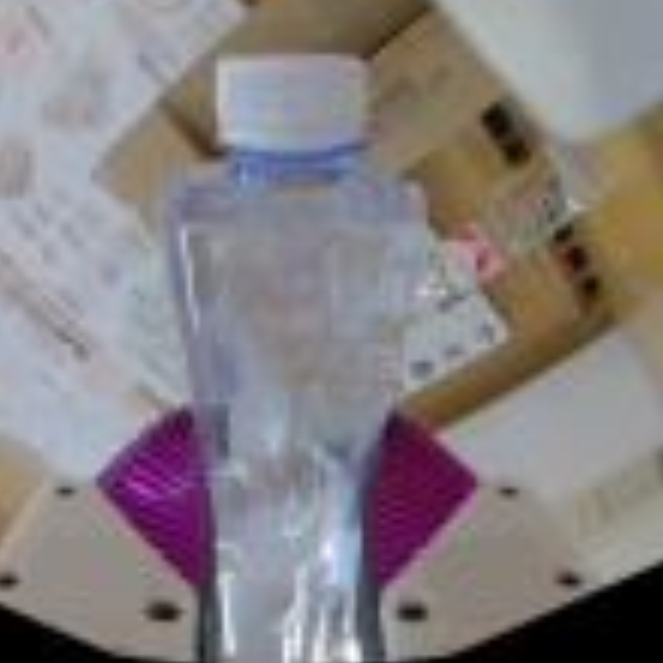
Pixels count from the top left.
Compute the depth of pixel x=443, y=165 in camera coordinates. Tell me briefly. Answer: The camera is 0.725 meters from pixel x=443, y=165.
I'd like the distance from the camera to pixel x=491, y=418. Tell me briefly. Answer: It's about 0.927 meters away.
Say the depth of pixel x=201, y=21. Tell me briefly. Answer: It's roughly 0.574 meters from the lens.
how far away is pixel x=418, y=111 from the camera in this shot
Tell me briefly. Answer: Depth: 0.459 meters.
